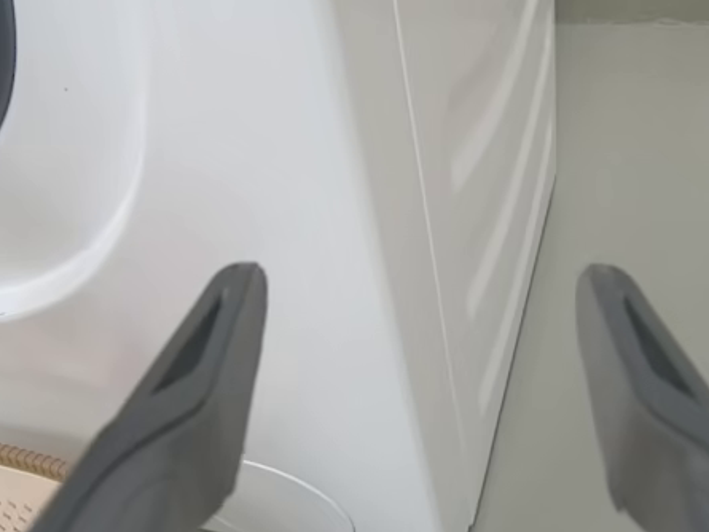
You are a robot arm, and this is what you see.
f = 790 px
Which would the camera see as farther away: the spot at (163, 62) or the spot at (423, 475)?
spot at (423, 475)

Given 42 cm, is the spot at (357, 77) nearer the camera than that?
yes

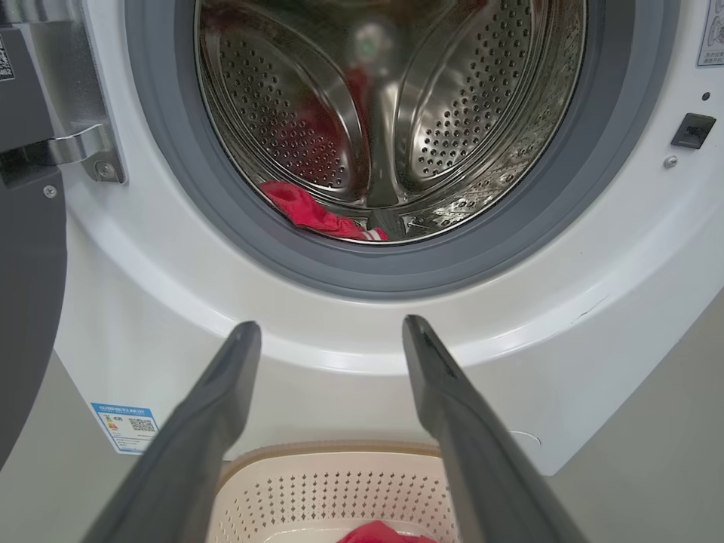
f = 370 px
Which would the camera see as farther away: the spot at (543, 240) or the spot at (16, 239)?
spot at (543, 240)

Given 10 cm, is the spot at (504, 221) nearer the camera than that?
no

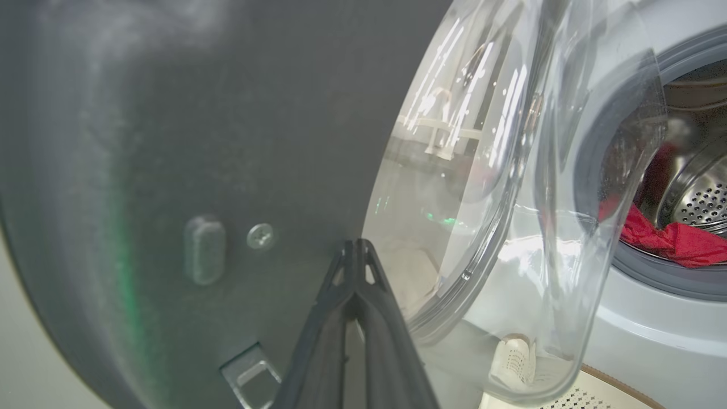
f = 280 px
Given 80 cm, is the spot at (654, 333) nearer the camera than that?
yes

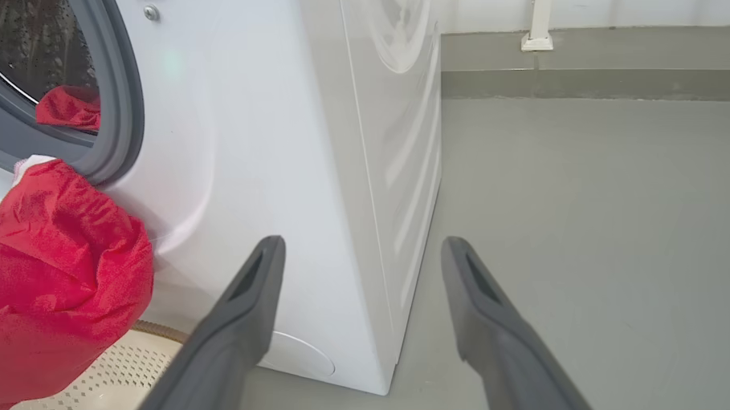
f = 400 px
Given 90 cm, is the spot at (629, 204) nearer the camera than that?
yes

